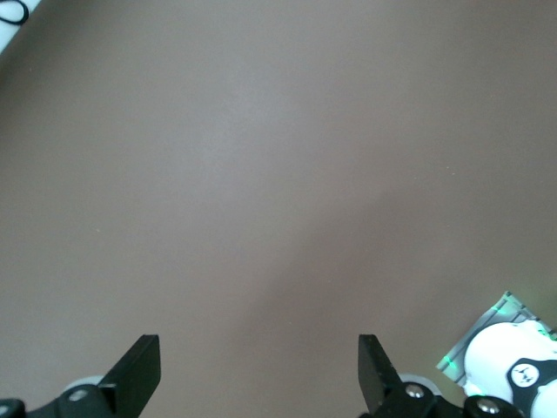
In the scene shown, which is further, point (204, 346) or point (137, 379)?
point (204, 346)

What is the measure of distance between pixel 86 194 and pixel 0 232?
0.531 feet

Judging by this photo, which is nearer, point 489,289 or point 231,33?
point 231,33

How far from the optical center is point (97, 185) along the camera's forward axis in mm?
570

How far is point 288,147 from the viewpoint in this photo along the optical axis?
0.576 meters

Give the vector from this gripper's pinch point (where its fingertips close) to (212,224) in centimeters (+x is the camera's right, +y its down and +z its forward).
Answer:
(-10.8, -4.2, 42.1)

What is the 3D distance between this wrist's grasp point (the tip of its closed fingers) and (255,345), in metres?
0.483

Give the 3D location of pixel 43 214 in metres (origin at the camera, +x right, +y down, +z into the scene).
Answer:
(-0.406, 0.003, 0.572)

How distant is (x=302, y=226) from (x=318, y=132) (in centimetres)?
16.4

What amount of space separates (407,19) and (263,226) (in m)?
0.427

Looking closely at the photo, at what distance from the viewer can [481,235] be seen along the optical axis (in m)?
0.607

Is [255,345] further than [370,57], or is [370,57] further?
[255,345]

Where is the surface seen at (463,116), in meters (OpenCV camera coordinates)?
(0.317, -0.168, 0.583)

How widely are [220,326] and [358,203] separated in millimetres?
330

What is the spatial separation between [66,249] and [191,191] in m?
0.241

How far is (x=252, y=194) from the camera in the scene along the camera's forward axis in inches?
22.93

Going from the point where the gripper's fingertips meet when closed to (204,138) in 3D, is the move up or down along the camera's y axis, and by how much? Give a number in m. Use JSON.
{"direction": "up", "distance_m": 0.187}

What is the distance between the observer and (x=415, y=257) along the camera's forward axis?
23.87 inches

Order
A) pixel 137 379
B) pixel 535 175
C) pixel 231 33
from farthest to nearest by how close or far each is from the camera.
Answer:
pixel 535 175 > pixel 231 33 > pixel 137 379

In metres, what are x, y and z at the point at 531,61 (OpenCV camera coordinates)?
(0.432, -0.261, 0.578)

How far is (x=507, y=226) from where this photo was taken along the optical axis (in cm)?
60.7

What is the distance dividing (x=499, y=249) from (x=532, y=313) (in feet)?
0.467

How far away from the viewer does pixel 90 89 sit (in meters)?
0.553

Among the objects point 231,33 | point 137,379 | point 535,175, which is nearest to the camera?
point 137,379

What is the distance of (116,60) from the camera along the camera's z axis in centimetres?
55.0

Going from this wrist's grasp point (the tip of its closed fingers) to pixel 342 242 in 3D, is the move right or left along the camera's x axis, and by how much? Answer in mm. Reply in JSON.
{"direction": "right", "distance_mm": 119}

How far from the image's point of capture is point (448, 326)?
2.040 feet
